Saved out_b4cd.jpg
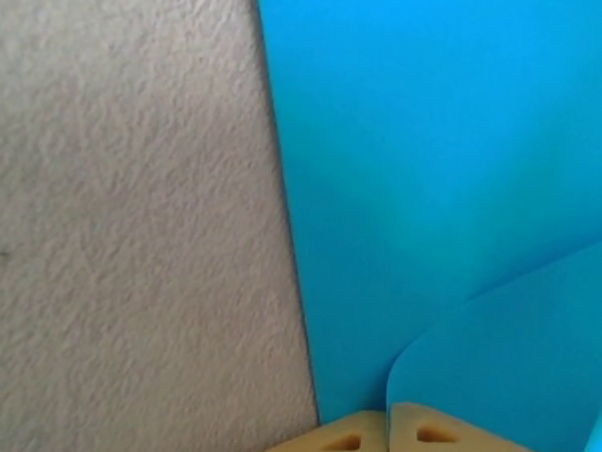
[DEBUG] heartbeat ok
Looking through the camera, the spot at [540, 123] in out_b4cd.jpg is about 3.9 inches away.
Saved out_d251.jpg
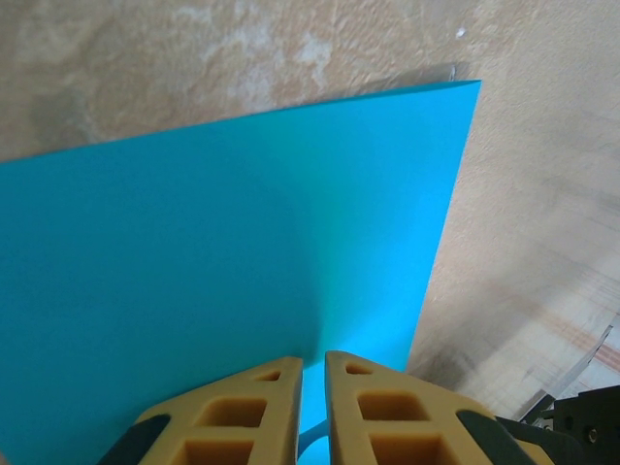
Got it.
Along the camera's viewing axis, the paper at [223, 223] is 2.4 inches out.
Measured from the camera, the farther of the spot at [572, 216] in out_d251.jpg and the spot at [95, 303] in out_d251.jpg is the spot at [572, 216] in out_d251.jpg.
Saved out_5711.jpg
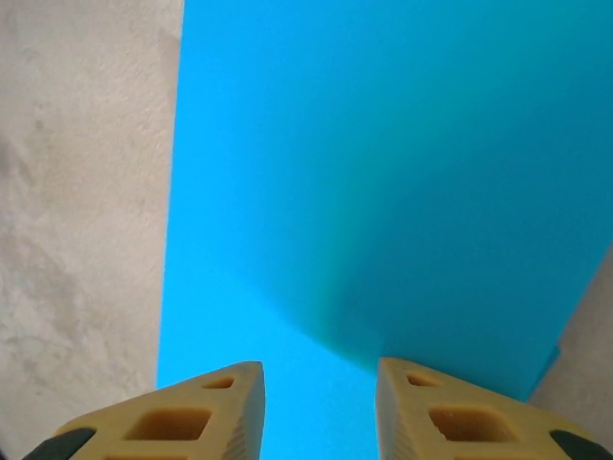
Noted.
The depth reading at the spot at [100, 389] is 7.9 inches.
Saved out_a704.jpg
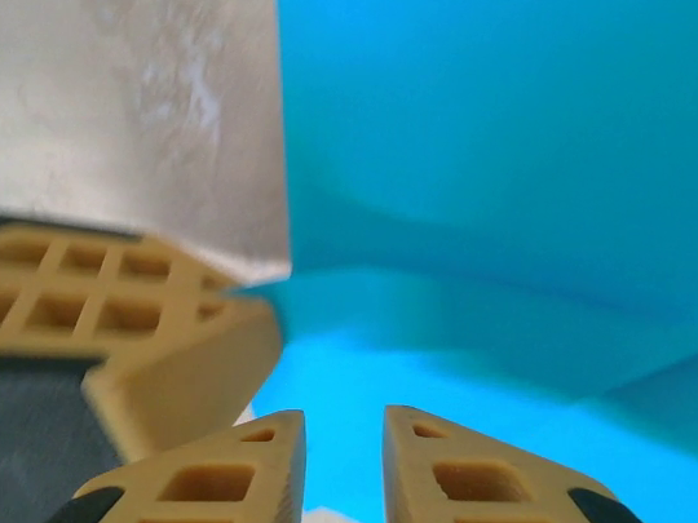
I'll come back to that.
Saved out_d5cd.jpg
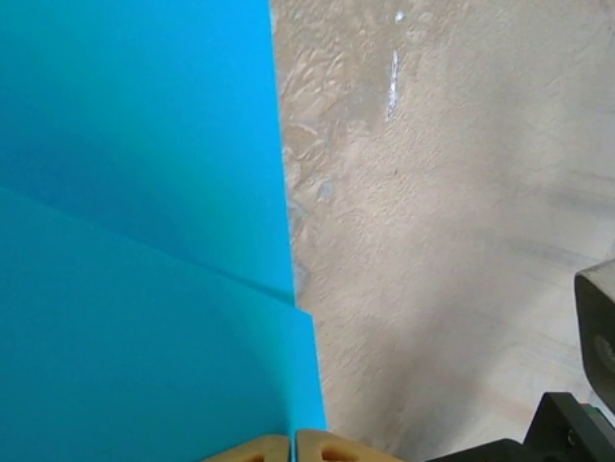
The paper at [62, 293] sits 2.3 inches from the camera.
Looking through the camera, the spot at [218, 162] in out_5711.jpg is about 4.3 inches away.
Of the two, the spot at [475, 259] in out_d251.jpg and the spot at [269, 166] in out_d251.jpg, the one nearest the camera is the spot at [269, 166] in out_d251.jpg.
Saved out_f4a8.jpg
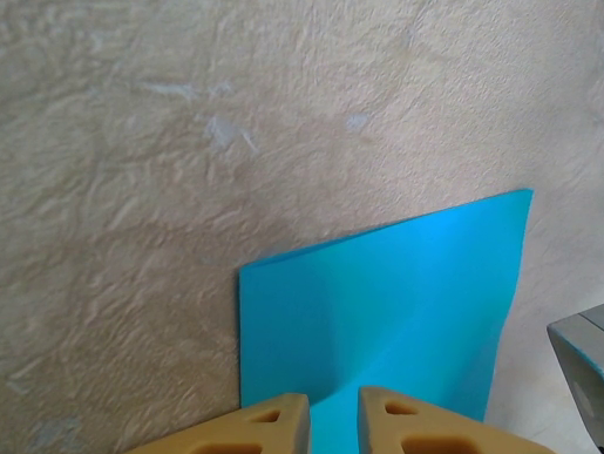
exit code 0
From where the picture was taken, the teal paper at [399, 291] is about 4.1 inches away.
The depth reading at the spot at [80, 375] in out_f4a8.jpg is 2.4 inches.
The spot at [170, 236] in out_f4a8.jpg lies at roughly 2.6 inches from the camera.
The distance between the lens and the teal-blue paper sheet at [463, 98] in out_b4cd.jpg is 3.4 inches.
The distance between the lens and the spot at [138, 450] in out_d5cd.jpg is 2.7 inches.
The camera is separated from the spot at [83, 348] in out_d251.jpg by 2.2 inches.
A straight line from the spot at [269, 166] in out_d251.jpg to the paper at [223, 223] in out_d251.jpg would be 0.5 inches long.
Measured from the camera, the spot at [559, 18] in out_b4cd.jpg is 3.8 inches away.
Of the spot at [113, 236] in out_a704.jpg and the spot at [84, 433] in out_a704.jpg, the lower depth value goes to the spot at [84, 433] in out_a704.jpg.
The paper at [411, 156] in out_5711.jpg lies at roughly 3.2 inches from the camera.
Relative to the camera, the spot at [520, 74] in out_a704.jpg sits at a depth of 3.3 inches.
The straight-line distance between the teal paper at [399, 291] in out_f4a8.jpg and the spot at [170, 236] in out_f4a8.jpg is 2.3 inches.
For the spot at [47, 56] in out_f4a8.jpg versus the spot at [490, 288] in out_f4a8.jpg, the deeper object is the spot at [490, 288] in out_f4a8.jpg.
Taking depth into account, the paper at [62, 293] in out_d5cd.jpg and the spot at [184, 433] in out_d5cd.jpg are 1.2 inches apart.
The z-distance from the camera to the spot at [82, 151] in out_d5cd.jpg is 2.2 inches.
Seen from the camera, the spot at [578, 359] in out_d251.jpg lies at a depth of 20.0 inches.
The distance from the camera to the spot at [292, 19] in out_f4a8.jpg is 2.7 inches.
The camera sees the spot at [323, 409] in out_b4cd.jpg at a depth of 3.4 inches.
